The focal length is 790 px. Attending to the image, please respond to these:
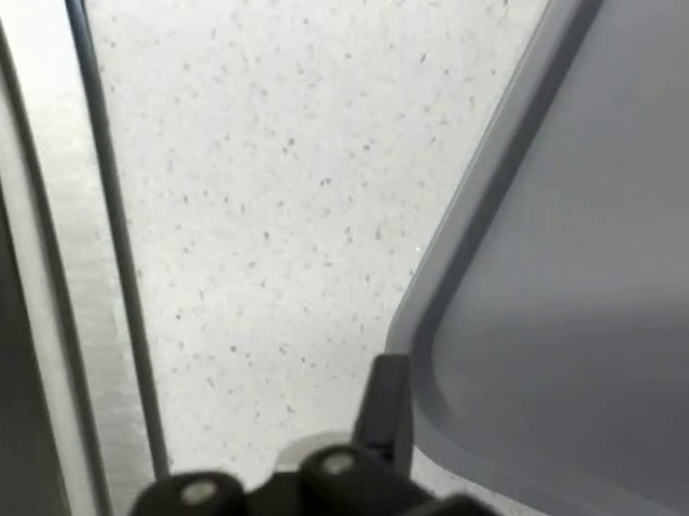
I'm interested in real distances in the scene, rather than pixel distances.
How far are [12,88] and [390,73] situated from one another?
6.00 inches

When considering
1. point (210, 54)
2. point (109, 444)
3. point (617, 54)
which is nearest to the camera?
point (617, 54)

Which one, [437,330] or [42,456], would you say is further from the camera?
[42,456]

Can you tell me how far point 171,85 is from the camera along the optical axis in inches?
13.51

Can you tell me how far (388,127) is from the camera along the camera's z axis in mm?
334

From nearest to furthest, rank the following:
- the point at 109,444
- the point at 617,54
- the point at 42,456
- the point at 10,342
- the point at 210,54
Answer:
the point at 617,54 → the point at 210,54 → the point at 109,444 → the point at 10,342 → the point at 42,456

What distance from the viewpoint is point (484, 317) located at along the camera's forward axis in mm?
346

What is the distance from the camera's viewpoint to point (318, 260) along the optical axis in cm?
35.0

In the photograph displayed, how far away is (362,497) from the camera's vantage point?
10.8cm

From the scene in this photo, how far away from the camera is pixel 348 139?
0.34m

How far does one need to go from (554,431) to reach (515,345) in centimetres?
4.6

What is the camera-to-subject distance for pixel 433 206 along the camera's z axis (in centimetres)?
33.8

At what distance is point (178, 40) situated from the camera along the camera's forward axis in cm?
33.9

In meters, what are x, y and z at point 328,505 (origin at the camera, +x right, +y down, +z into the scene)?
(-0.002, 0.034, 0.109)

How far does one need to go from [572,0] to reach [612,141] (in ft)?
0.19

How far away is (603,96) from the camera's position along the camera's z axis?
0.32 meters

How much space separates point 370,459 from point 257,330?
246 mm

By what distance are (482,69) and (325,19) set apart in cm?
6.6

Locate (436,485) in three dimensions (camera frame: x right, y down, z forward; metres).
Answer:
(0.042, 0.106, 0.361)

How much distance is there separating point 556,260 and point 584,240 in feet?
0.05

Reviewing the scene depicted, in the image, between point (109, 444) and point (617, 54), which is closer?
point (617, 54)

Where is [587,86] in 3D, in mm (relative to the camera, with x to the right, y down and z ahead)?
(100, -71, 320)
